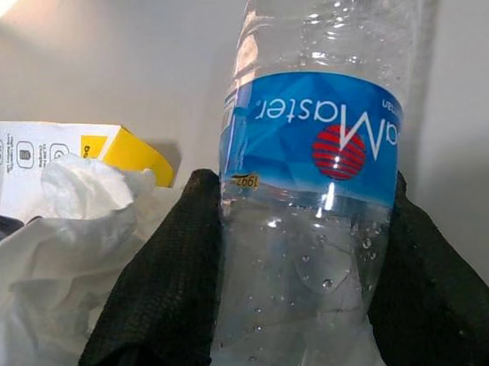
**Question:** width of the blue label in inches?
**Answer:** 1.0

**Question:** The blue label length in inches?
**Answer:** 1.6

